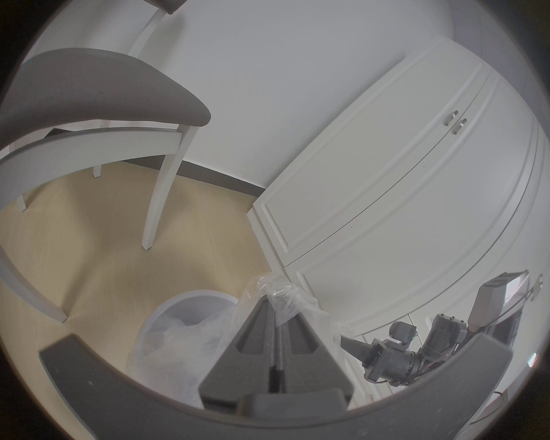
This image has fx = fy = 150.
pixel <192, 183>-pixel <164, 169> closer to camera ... pixel <164, 169>
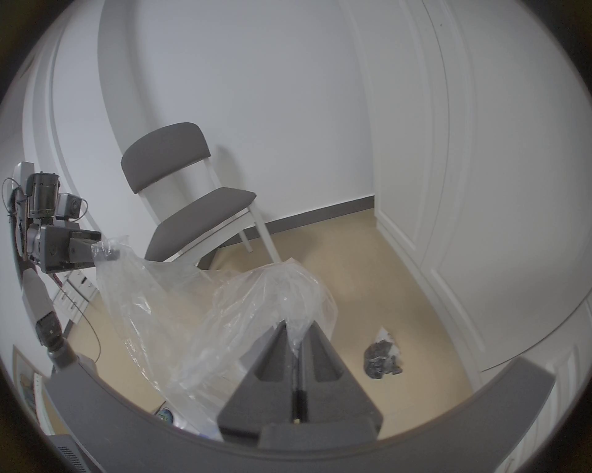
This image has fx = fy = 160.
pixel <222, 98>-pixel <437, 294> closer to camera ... pixel <437, 294>
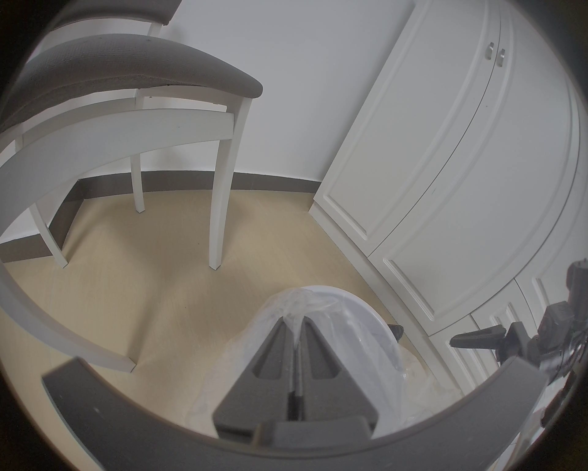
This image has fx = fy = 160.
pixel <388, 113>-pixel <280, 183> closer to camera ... pixel <388, 113>
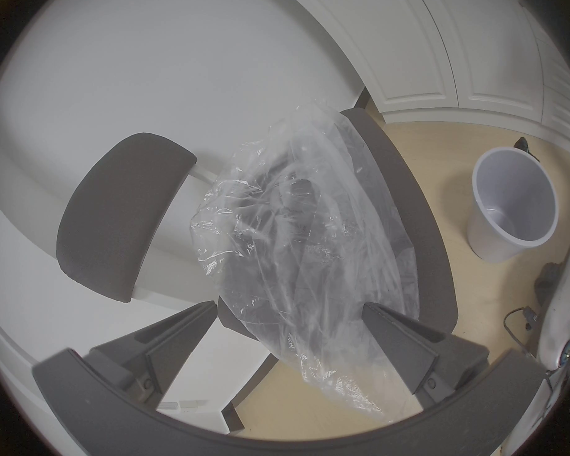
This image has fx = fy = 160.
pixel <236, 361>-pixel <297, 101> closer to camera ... pixel <236, 361>
